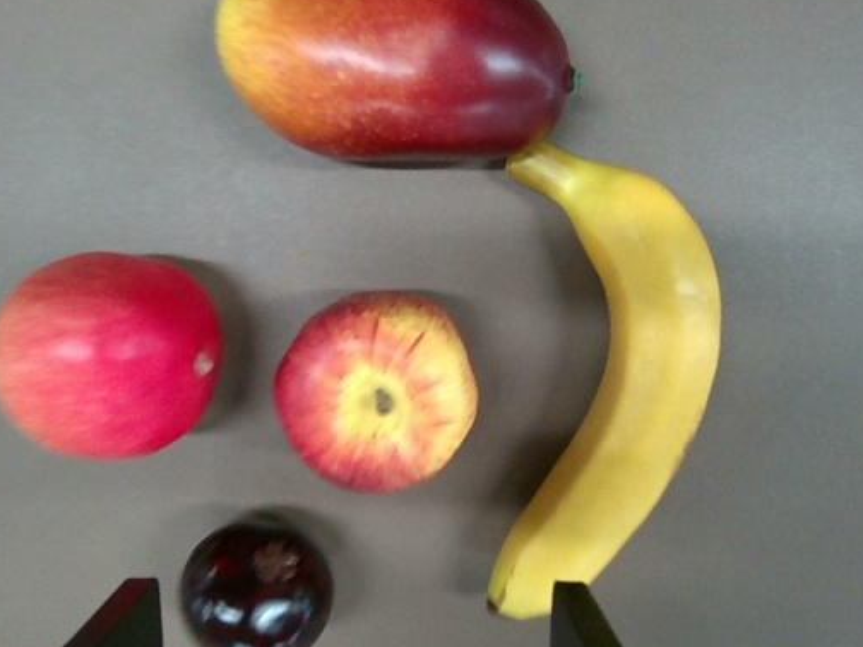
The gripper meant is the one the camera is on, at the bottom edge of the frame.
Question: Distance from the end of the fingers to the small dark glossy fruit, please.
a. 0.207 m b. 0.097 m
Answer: b

